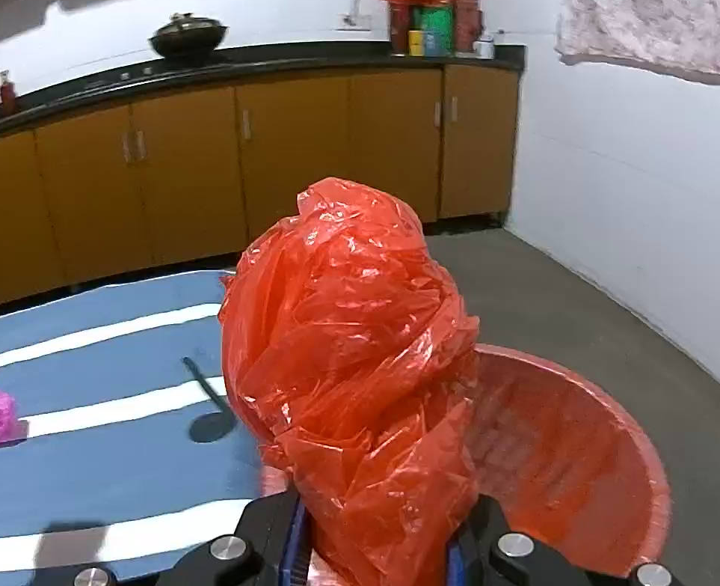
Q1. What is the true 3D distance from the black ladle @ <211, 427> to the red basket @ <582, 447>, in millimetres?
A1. 296 millimetres

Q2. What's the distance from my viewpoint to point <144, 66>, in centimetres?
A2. 148.9 centimetres

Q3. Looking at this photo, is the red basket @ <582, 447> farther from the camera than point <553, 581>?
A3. Yep

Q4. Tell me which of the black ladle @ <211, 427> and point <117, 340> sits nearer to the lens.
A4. The black ladle @ <211, 427>

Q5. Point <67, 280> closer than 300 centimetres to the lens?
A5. Yep

